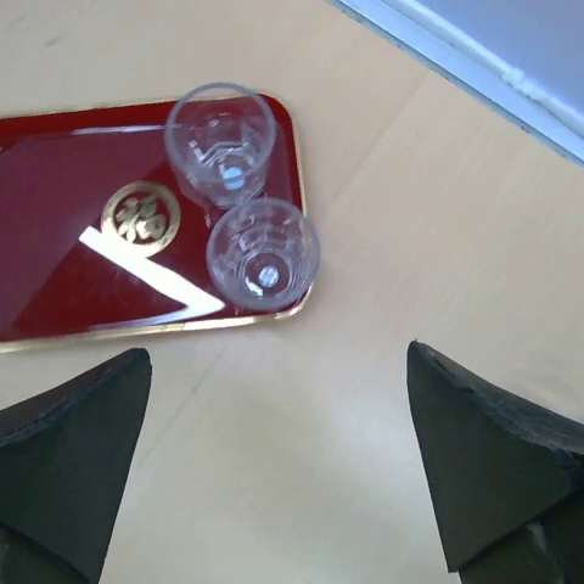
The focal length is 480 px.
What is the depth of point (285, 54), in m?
0.36
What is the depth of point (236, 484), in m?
0.32
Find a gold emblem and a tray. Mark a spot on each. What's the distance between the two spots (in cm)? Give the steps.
Gold emblem: at (141, 215), depth ~ 34.0 cm
Tray: at (57, 267), depth ~ 33.3 cm
Gap in the image plane ~ 6.7 cm
Depth gap = 34.0 - 33.3 = 0.7 cm
Distance = sqrt(gap in the image plane**2 + depth gap**2) = sqrt(6.7**2 + 0.7**2) = 6.7 cm
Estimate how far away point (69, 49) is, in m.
0.36
